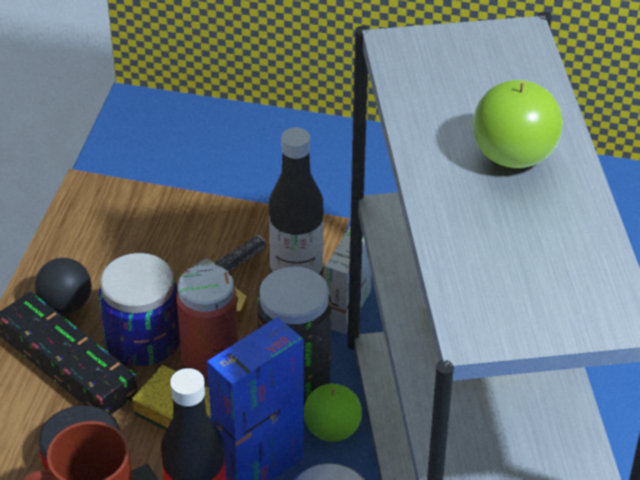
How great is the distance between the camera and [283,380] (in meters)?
1.64

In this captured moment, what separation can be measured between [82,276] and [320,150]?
0.38 m

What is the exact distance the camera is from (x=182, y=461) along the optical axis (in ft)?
5.15

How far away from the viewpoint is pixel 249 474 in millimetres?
1696

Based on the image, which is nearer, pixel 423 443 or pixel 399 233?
pixel 423 443

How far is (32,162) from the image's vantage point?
3.07 metres

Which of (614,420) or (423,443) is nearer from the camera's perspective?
(423,443)

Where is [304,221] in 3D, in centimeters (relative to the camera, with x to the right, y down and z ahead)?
(-1.7, -2.0, 181.5)

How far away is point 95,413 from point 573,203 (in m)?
0.61

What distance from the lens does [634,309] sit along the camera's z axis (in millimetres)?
1308

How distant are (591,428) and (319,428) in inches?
13.68

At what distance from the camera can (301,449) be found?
174.1cm

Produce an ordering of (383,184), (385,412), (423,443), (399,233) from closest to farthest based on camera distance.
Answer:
(423,443), (399,233), (385,412), (383,184)

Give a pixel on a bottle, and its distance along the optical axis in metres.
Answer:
(191,434), 1.556 metres

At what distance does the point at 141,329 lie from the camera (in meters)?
1.79

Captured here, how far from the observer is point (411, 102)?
148.4 centimetres

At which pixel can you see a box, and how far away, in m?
[259, 402], 1.632 m

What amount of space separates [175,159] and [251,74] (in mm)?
172

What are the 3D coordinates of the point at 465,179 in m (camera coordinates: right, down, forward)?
(0.123, -0.051, 1.413)
